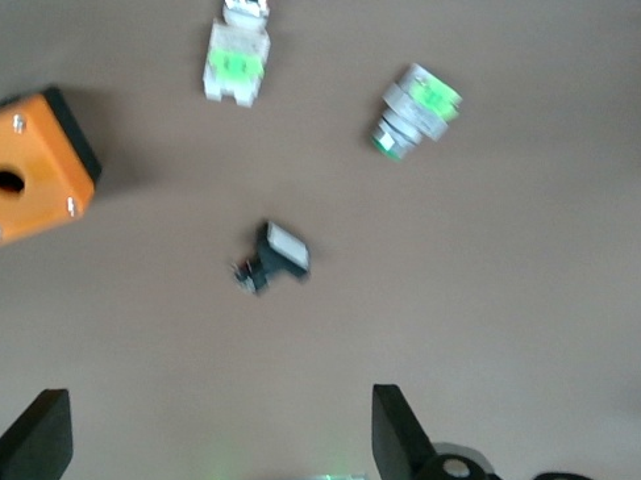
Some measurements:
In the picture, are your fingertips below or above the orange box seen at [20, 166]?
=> In the picture, the fingertips are below the orange box seen at [20, 166].
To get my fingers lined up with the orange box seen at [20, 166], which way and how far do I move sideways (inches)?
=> I'd say 5.6 in to the left.
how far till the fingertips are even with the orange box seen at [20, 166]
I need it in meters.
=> 0.169 m forward.
